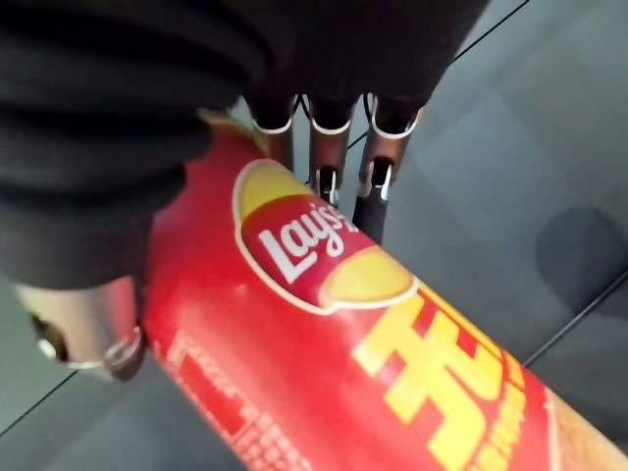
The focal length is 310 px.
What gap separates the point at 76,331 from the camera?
6.8 cm

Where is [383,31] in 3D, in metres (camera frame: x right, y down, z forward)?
(0.016, -0.041, 0.058)

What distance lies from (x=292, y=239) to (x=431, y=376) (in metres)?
0.045

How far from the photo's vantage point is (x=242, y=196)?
0.085 metres

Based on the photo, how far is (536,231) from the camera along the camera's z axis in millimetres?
257

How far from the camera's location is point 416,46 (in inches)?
2.44

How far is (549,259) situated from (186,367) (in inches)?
11.64

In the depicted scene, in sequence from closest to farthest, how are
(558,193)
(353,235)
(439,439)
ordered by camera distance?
1. (439,439)
2. (353,235)
3. (558,193)

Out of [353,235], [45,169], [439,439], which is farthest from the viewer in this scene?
[353,235]

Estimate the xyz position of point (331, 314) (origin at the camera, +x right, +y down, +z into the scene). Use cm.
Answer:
(0.8, 1.5, 7.4)

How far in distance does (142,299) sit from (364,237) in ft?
0.205

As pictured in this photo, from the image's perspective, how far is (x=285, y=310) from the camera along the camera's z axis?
7.4cm

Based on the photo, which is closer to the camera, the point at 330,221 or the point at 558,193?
the point at 330,221

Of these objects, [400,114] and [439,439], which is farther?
[400,114]

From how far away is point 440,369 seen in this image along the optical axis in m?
0.071

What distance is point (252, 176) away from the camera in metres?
0.089

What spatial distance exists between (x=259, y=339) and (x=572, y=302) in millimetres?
299

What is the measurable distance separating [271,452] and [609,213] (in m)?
0.337

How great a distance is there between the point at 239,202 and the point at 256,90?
28 mm

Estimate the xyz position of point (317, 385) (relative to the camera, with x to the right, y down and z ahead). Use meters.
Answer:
(0.004, 0.030, 0.069)

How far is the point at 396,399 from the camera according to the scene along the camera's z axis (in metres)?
0.067

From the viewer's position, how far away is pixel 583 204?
259 mm

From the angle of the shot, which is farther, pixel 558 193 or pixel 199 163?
pixel 558 193
